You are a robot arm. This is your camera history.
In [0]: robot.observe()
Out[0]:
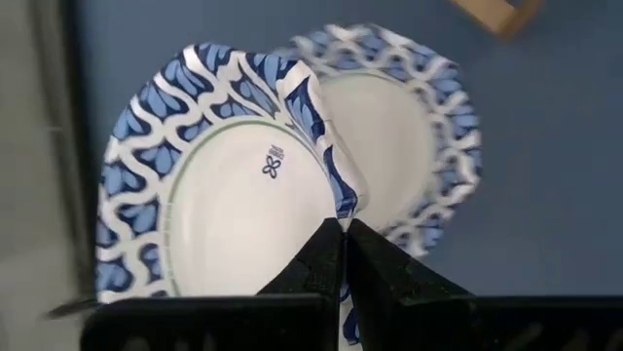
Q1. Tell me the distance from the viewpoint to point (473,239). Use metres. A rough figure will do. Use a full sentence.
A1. Along the camera's viewing axis, point (473,239) is 0.26 meters out.

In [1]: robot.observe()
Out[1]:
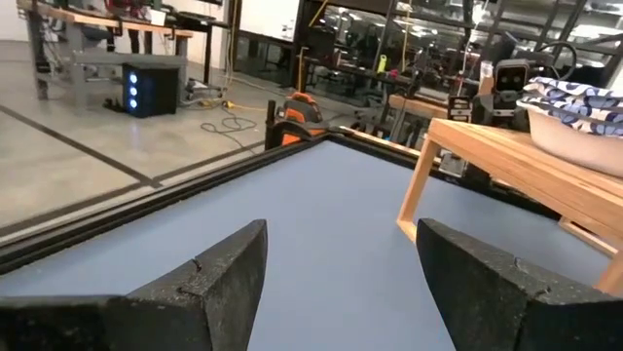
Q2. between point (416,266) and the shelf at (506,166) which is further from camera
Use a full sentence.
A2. Checking point (416,266) against the shelf at (506,166), the farther from the camera turns out to be point (416,266).

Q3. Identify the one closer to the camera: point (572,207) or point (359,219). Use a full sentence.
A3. Looking at point (572,207) and point (359,219), the camera sits closer to point (572,207).

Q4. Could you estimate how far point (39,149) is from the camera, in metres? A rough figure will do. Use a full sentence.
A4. The camera sees point (39,149) at a depth of 2.32 meters.

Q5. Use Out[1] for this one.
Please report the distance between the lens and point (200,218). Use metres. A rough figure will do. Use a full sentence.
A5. The distance from the camera to point (200,218) is 0.40 meters.

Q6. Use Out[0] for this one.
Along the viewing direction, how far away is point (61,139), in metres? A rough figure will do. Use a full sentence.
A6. Point (61,139) is at a depth of 0.37 meters.

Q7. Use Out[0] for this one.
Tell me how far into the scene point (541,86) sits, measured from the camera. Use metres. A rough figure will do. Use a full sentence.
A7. The depth of point (541,86) is 0.24 meters.

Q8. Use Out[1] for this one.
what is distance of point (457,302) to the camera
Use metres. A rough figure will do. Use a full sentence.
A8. The z-distance from the camera to point (457,302) is 0.08 meters.

